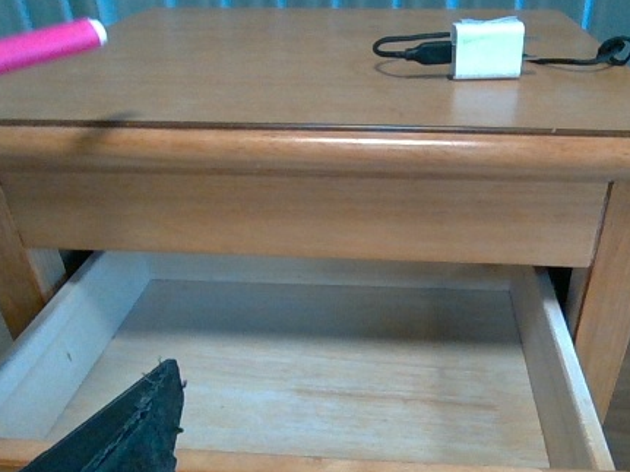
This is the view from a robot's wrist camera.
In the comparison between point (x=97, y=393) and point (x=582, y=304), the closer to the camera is point (x=582, y=304).
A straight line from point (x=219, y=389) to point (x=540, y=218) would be 25.7 centimetres long.
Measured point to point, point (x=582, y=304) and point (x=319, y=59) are 27.4 centimetres apart.
